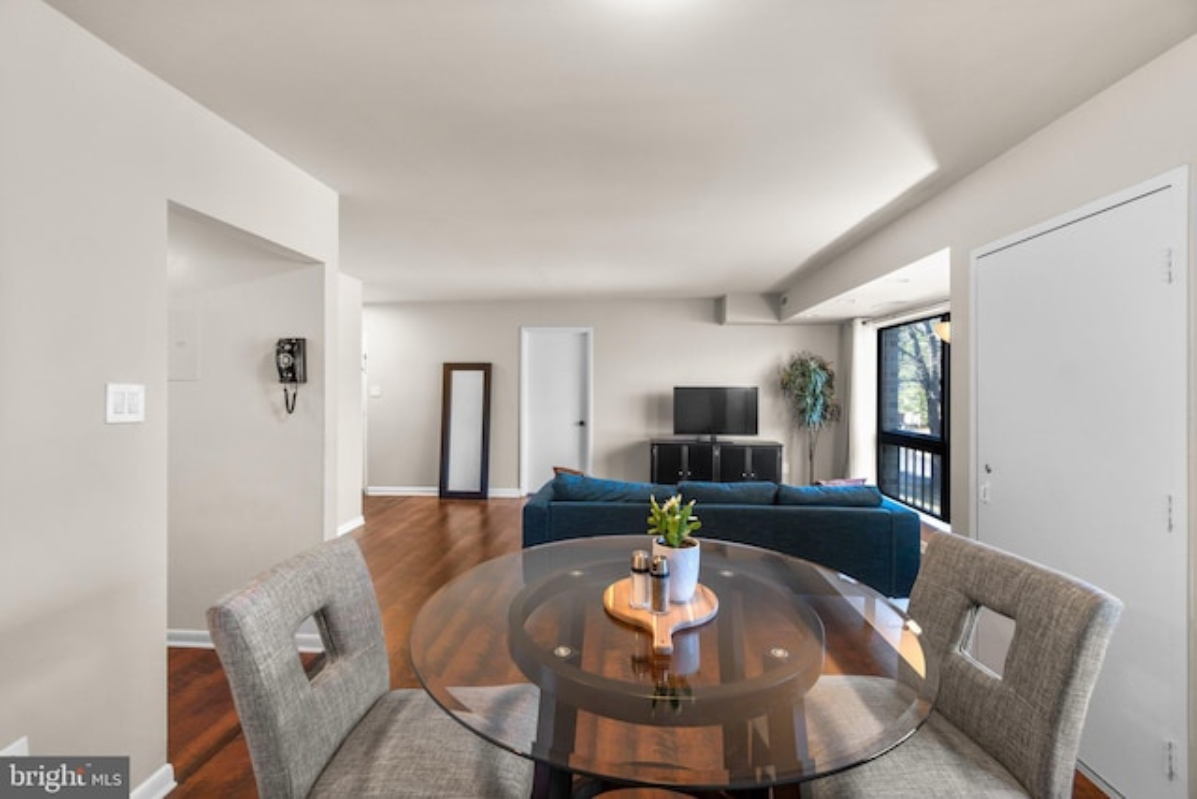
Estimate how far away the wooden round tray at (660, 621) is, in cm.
134.9
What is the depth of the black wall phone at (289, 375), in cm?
260.2
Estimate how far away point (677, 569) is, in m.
1.41
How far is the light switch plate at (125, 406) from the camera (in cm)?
160.3
